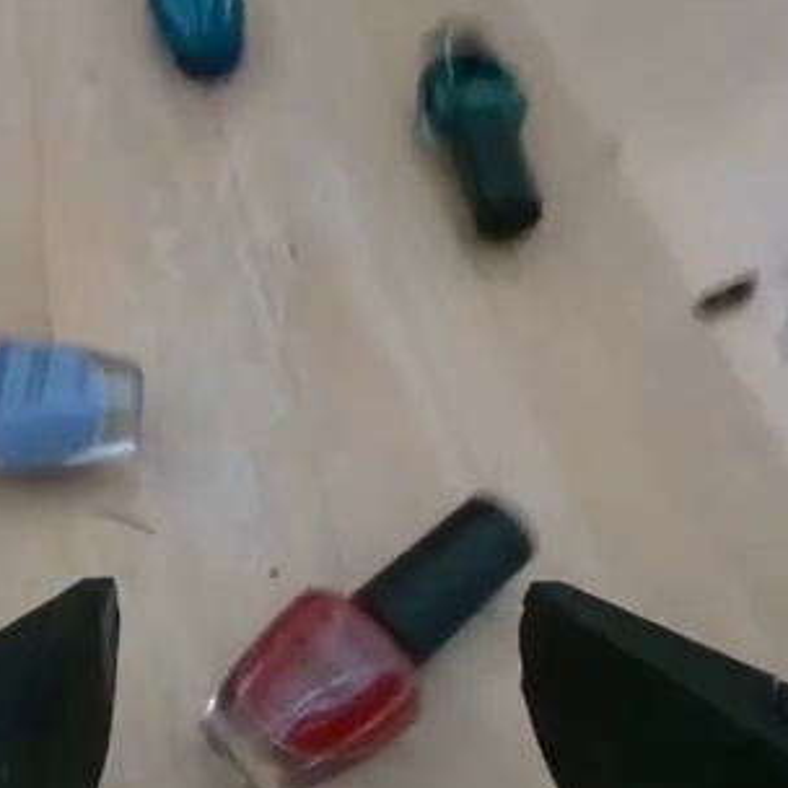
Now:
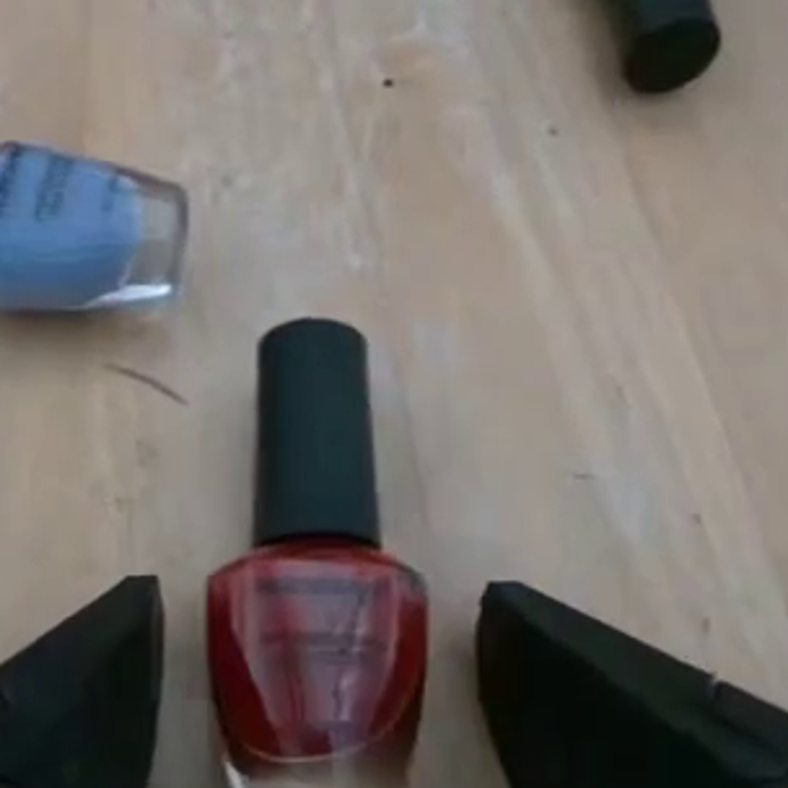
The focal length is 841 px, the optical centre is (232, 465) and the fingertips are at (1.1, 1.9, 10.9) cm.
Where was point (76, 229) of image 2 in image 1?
[58, 406]
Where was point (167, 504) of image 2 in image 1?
[149, 616]
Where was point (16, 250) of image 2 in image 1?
[12, 427]
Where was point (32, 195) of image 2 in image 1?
[21, 383]
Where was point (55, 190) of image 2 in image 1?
[39, 377]
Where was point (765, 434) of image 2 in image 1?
[608, 517]
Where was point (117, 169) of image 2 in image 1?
[84, 352]
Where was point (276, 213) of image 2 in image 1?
[212, 369]
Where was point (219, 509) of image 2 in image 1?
[190, 615]
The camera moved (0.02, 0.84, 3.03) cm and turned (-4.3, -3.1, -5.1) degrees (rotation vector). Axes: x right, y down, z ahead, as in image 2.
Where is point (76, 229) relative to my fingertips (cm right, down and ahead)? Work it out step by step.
Same point in image 1: (58, 406)
Lens distortion: small
With the camera's turn undone = (58, 406) rotated by (4.3, 3.1, 5.1) degrees = (112, 330)
Shift in y = 330 - 229 = 101 px
Pixels from centre = 330 - 465 = -135 px
Depth = (focal length × move down - pixels from centre × move ahead) / shift = (841 × 0.84 - (-135) × 3.03) / 101 = (706.44 - (-409.05)) / 101 = 1115.49 / 101 = 11.0 cm
Right of the camera = (x - centre x) × depth / focal length = (76 - 232) × 11.0 / 841 = -2.0 cm
Down from the camera = (y - centre y) × depth / focal length = (229 - 465) × 11.0 / 841 = -3.1 cm
Offset = (right, down, depth) - fingertips = (-2.0, -3.1, 11.0) - (1.1, 1.9, 10.9) = (-3.1, -5.0, 0.1) cm
Would closing now pinch that exact spot? no
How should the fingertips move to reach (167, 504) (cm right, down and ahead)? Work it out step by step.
Same point in image 1: (149, 616)
Lens distortion: small
With the camera's turn undone = (149, 616) rotated by (4.3, 3.1, 5.1) degrees = (185, 545)
Shift in y = 545 - 504 = 41 px
Pixels from centre = 545 - 465 = 80 px
Depth = (focal length × move down - pixels from centre × move ahead) / shift = (841 × 0.84 - 80 × 3.03) / 41 = (706.44 - 242.4) / 41 = 464.04 / 41 = 11.3 cm
Right of the camera = (x - centre x) × depth / focal length = (167 - 232) × 11.3 / 841 = -0.9 cm
Down from the camera = (y - centre y) × depth / focal length = (504 - 465) × 11.3 / 841 = 0.5 cm
Offset = (right, down, depth) - fingertips = (-0.9, 0.5, 11.3) - (1.1, 1.9, 10.9) = (-2.0, -1.4, 0.4) cm
Would closing now pinch that exact spot? maybe
